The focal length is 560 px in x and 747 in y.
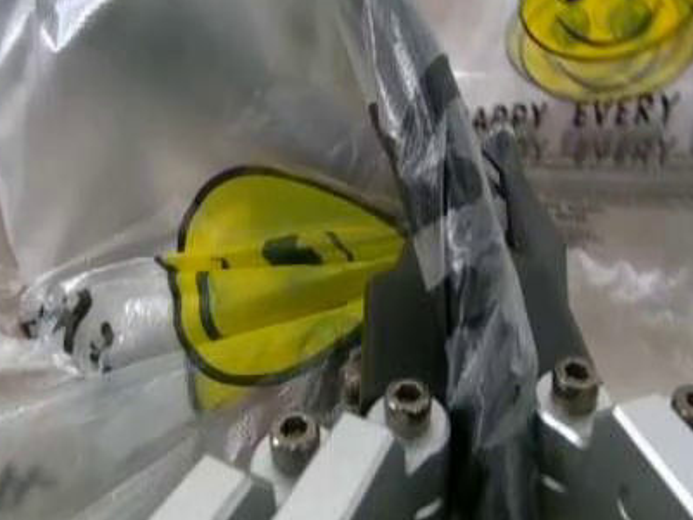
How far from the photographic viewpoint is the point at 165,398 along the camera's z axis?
0.450ft

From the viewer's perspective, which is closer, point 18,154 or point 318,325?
point 318,325

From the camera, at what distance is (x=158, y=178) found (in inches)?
6.02

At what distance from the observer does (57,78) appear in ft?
0.480

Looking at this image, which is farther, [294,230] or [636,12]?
[636,12]

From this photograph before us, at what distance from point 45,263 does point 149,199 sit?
3.4cm

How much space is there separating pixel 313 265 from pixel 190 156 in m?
0.043

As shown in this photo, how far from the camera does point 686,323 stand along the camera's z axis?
1.231 ft

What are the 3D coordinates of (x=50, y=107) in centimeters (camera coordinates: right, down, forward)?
(-7.6, -2.9, 14.9)

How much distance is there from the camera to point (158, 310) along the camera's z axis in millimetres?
140

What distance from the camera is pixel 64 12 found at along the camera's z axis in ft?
0.470

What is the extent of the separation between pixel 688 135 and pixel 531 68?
0.105 m

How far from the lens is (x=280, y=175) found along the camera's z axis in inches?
5.61

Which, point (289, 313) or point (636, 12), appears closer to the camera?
point (289, 313)

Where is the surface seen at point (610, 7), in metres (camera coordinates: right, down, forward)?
(0.168, -0.120, 0.342)

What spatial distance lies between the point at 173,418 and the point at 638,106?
32.9 centimetres

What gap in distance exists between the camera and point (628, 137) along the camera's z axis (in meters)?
0.358

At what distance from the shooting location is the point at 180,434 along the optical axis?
0.137 meters

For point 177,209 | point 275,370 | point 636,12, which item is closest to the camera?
point 275,370

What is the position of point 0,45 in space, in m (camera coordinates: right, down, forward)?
(-0.089, -0.042, 0.149)

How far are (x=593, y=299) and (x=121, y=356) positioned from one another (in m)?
0.365

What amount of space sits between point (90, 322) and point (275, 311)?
51mm

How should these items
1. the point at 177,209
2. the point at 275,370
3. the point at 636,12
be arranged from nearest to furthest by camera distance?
the point at 275,370 → the point at 177,209 → the point at 636,12
